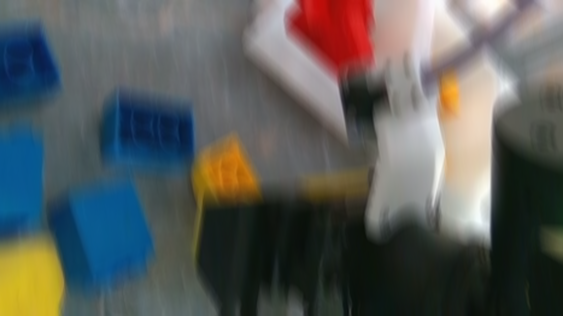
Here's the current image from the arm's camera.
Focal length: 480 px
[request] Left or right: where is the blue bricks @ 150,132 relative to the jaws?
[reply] Left
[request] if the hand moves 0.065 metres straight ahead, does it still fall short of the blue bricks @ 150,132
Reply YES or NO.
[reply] YES
